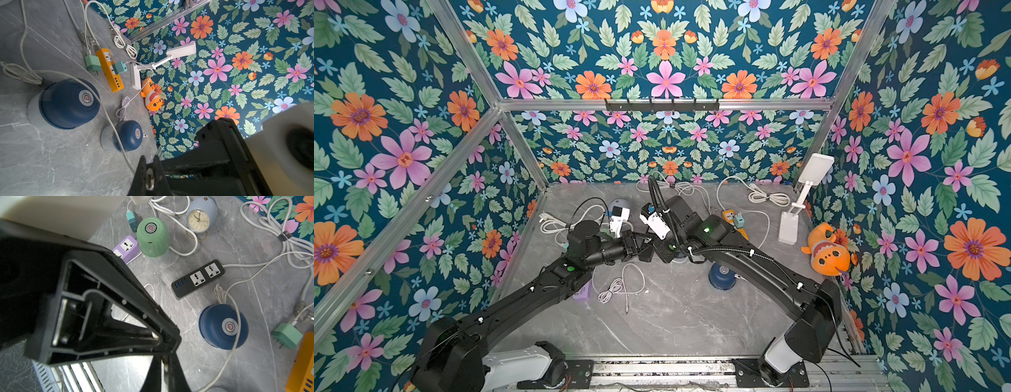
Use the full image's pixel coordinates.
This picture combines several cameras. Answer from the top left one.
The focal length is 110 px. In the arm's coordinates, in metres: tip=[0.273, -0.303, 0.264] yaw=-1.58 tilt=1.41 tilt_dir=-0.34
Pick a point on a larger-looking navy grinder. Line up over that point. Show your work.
Larger-looking navy grinder: pixel (68, 103)
Where the gripper would land: (13, 180)
Error right in the picture ≈ -0.032 m (measured in the arm's xy plane; from this camera angle, the point appears right of the landing spot)
Error up in the picture ≈ 0.085 m
Picture right, in the arm's axes = (cos(yaw), sin(yaw)) = (cos(-1.58), sin(-1.58)) = (-0.009, -1.000)
Picture up, in the arm's axes = (-sin(yaw), cos(yaw)) = (1.000, -0.009)
Move = error right × picture right + error up × picture up = -0.032 × (-0.009, -1.000) + 0.085 × (1.000, -0.009) = (0.085, 0.031) m
New position = tip + move = (0.273, -0.303) + (0.085, 0.031) = (0.358, -0.272) m
Length of the move = √(0.085² + 0.031²) = 0.090 m
Lined up before moving (within 0.02 m)? 0.090 ≥ 0.02, so no
